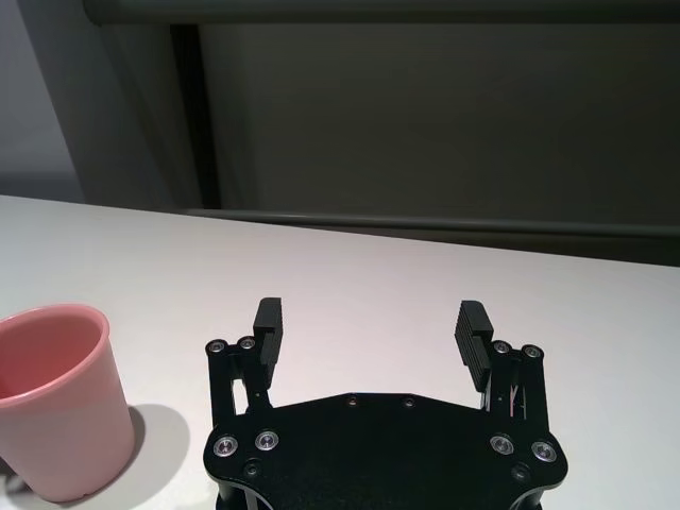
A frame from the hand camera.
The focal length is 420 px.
In this picture, how far from the camera is the spot at (604, 162)? Tell me briefly.
The spot at (604, 162) sits about 0.868 m away.

Given the spot at (459, 227) and the spot at (236, 494), return the one closer to the camera. Tell me briefly.
Pretty sure it's the spot at (236, 494).

the camera and the spot at (487, 106) less than 1 m apart?
yes

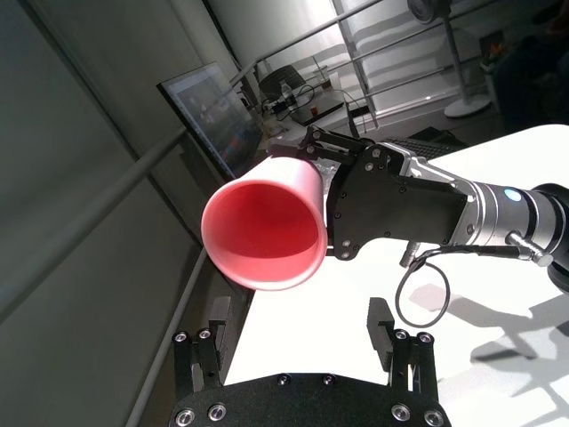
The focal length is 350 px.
In this picture, how far from the camera is the spot at (96, 336)? Tell me briefly.
The spot at (96, 336) sits about 0.899 m away.

Given the spot at (217, 260) and the spot at (336, 384), return the one closer to the camera. Tell me briefly.
Pretty sure it's the spot at (336, 384).

the camera and the spot at (64, 133) less than 2 m apart?
yes

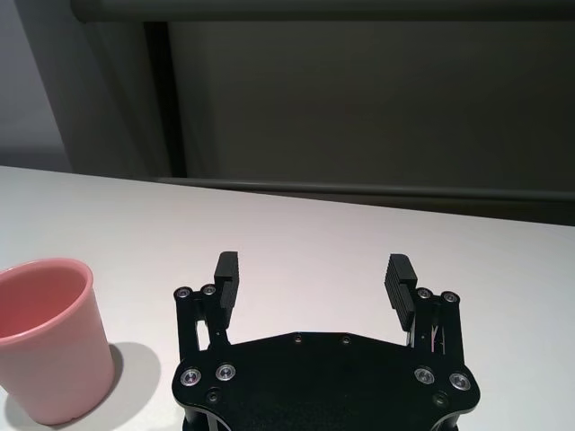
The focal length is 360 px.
In this picture, how far from the camera is the spot at (461, 154)? Tell me briefly.
The spot at (461, 154) sits about 0.906 m away.

Given the spot at (72, 71) and the spot at (8, 317), return the one closer to the camera. Tell me briefly.
Pretty sure it's the spot at (8, 317).

the camera and the spot at (401, 220) less than 0.2 m apart?
no

